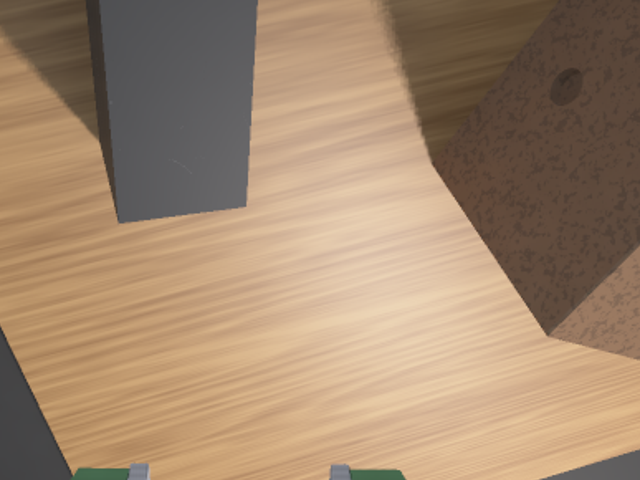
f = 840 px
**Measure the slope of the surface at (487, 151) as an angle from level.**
90°

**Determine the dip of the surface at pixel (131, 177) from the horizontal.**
0°

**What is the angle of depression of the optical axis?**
44°

